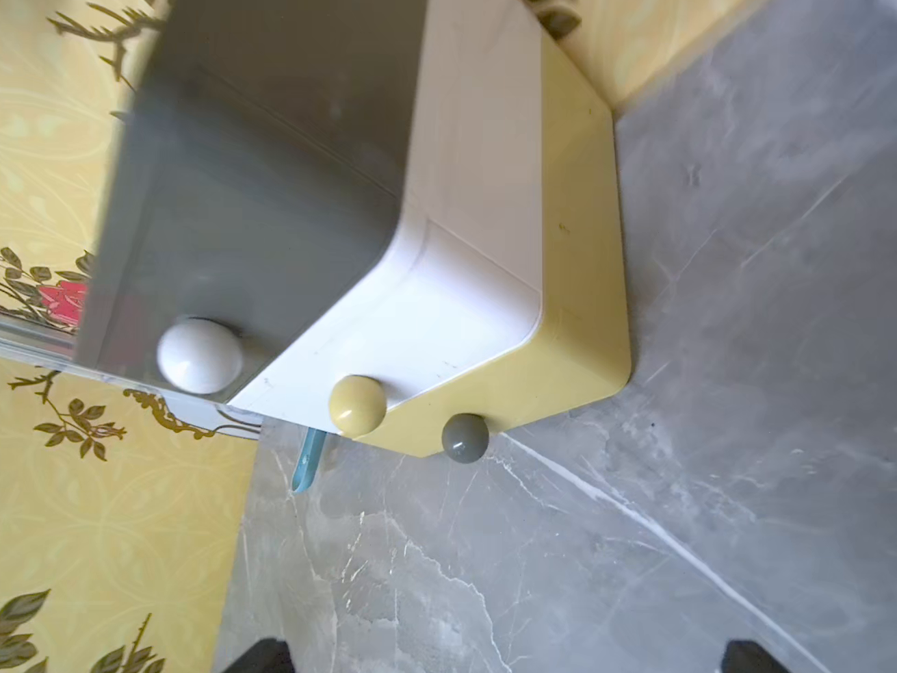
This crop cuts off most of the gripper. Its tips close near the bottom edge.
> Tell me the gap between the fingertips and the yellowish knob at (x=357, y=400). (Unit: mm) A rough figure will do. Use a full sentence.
The straight-line distance between the gripper tips and the yellowish knob at (x=357, y=400) is 151 millimetres.
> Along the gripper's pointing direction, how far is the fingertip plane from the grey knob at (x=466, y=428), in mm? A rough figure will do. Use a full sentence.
In the gripper's forward direction, the gap from the tips to the grey knob at (x=466, y=428) measures 172 millimetres.
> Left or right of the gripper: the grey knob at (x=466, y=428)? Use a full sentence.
To bring the tool in line with the grey knob at (x=466, y=428), nudge it left.
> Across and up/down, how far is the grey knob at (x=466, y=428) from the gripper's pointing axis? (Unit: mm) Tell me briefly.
Go 19 millimetres left and 46 millimetres down.
